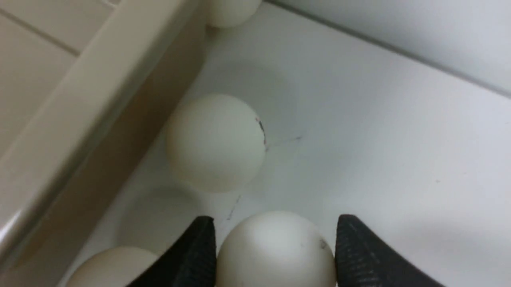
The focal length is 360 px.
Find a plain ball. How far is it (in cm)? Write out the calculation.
Location: (276, 251)
Endpoints: (220, 249), (330, 249)
Apparent span = 330 - 220 = 110 px
True span: about 3.3 cm
Depth = focal length * true span / apparent span = 360 * 3.3 / 110 = 10.8 cm
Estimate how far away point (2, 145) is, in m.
0.19
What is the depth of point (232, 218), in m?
0.17
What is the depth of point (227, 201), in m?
0.18
